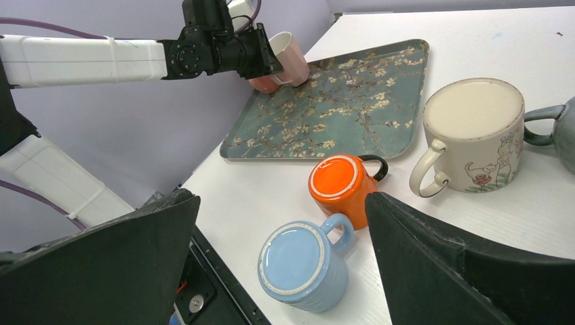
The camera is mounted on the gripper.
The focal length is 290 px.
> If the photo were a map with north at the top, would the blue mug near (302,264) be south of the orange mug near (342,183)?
yes
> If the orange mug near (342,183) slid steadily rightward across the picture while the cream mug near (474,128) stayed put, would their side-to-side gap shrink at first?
yes
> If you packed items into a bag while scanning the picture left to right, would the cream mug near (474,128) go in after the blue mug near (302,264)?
yes
